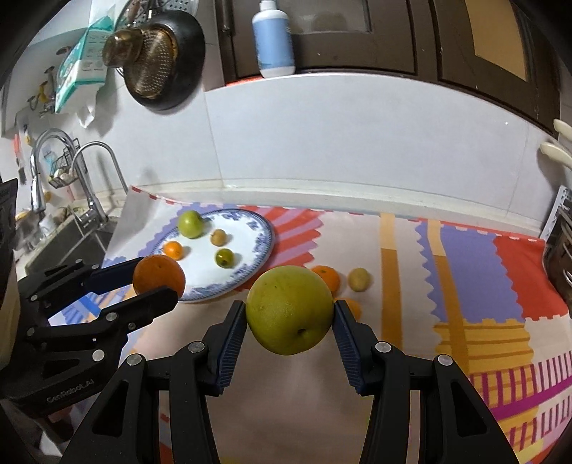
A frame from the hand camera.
Find the depth of the big yellow-green fruit at pixel x=290, y=314. In centimetres, please.

9.7 centimetres

Give the depth of the green apple at pixel x=190, y=224 relative to the camera. In centimetres, please.

34.8 centimetres

What's the camera depth reading for the brown fruit at pixel x=218, y=236, in centimetres?

33.4 centimetres

What's the distance to the colourful mat at pixel x=465, y=271 from the camera position, in centimetres?

25.0 centimetres

Work out which of point x=275, y=324 and the small green fruit at pixel x=224, y=258 is closer to the camera.

point x=275, y=324

I want to know how far point x=188, y=101 is from the camera. In centimetres, please.

32.0 centimetres

Compare the depth of the plate at pixel x=250, y=264 and point x=365, y=320; which is closer to the camera?

point x=365, y=320

Taking point x=412, y=135 as the reference, how far behind it is point x=136, y=119 in depth, in centimetres?

10.2 centimetres

